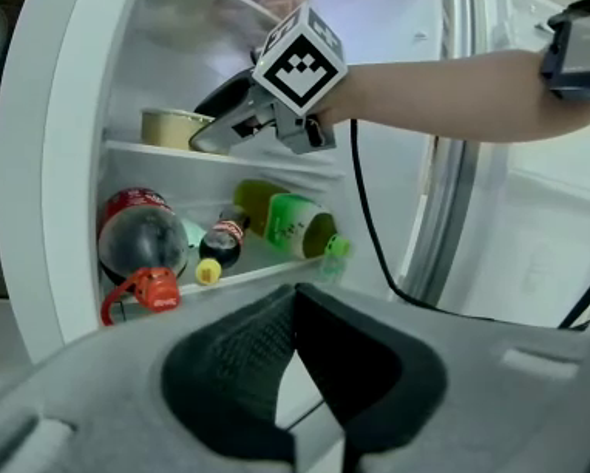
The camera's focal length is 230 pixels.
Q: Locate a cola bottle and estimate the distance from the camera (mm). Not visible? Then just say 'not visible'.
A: (x=135, y=240), 221 mm
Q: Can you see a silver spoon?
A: No.
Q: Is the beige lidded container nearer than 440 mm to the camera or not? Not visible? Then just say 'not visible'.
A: Yes.
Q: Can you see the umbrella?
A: No.
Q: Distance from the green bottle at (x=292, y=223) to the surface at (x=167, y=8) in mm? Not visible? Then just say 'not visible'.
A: 404
